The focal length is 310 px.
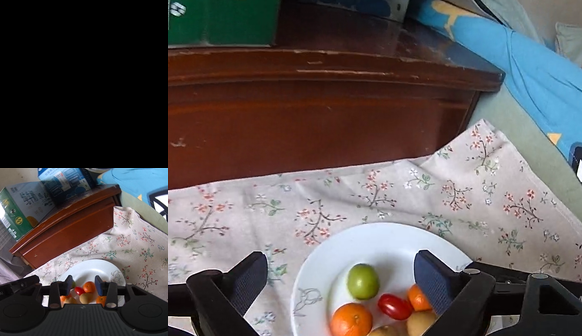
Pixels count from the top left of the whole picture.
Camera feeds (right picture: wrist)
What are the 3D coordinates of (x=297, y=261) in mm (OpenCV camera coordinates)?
(-73, 89, 284)

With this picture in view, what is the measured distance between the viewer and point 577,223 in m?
0.307

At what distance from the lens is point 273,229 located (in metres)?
0.302

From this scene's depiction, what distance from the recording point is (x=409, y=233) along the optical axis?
1.097ft

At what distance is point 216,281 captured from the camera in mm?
93

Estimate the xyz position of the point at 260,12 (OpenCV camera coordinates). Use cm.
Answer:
(-8.8, -12.6, 21.6)

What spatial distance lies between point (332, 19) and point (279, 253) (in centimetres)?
30.2

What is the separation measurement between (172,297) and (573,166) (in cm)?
38.3

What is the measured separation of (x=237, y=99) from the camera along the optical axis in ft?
0.873

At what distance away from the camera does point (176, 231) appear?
0.263 m

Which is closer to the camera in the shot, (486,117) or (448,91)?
(448,91)

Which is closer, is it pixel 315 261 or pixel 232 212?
pixel 315 261

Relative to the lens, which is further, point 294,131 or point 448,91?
point 448,91

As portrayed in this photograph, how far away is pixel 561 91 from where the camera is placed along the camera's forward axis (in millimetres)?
325

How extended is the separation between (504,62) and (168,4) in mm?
400

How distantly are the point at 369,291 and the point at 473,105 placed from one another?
0.300m

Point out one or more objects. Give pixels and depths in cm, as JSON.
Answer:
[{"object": "floral cloth", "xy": [173, 227], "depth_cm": 26.4}, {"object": "plate", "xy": [391, 240], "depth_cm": 32.4}, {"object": "worn wooden nightstand", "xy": [282, 93], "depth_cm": 28.5}]

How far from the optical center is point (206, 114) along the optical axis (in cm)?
26.0
